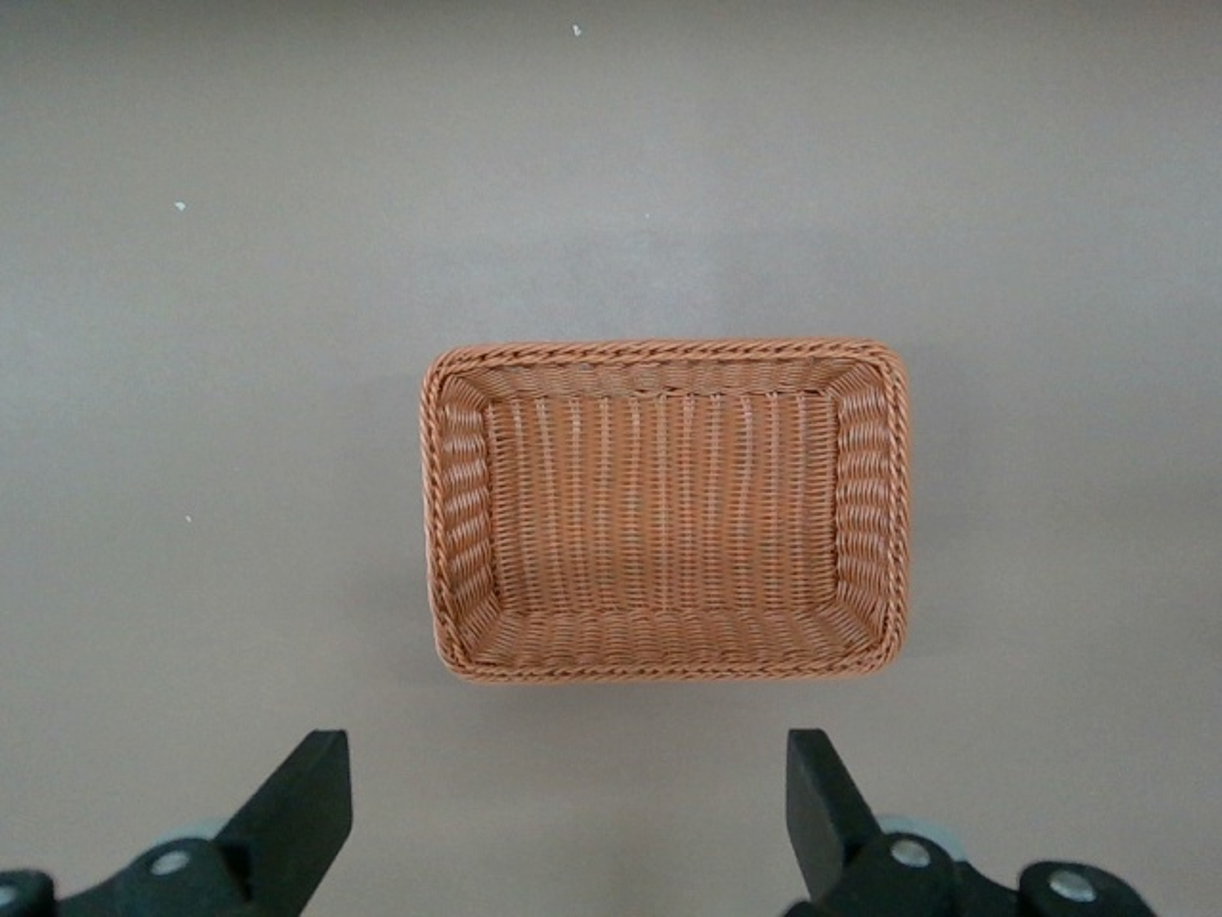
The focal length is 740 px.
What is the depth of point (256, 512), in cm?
59.2
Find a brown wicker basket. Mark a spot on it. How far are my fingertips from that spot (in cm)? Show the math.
Where the fingertips would meet: at (570, 746), depth ≈ 16.4 cm
Brown wicker basket: at (652, 507), depth ≈ 58.5 cm
Ahead = object depth − fingertip depth = 58.5 − 16.4 = 42.1 cm
Right of the fingertips ≈ 3.8 cm
Down from the fingertips ≈ -3.0 cm
Total distance = √(ahead² + right² + down²) = √(42.1² + 3.8² + (-3.0)²) = 42.4 cm
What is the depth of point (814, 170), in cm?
56.4
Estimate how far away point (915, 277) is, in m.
0.570
